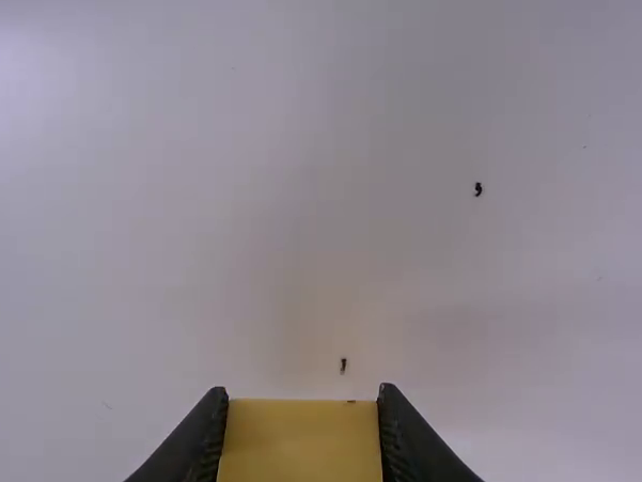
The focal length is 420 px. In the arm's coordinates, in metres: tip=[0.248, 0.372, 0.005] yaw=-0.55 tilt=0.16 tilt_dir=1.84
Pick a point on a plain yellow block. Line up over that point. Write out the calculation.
Plain yellow block: at (300, 449)
Going straight down, the gripper lands at: (304, 409)
Error right in the image ~ 0.001 m
Error up in the image ~ 0.003 m
Image right, in the arm's axes = (cos(yaw), sin(yaw)) = (cos(-0.55), sin(-0.55)) = (0.853, -0.523)
Image up, in the arm's axes = (-sin(yaw), cos(yaw)) = (0.523, 0.853)
Move = error right * image right + error up * image up = 0.001 * (0.853, -0.523) + 0.003 * (0.523, 0.853) = (0.002, 0.002) m
New position = tip + move = (0.248, 0.372) + (0.002, 0.002) = (0.250, 0.374) m
Length of the move = sqrt(0.002**2 + 0.002**2) = 0.003 m
Lined up to begin with (within 0.02 m)? 0.003 < 0.02, so yes
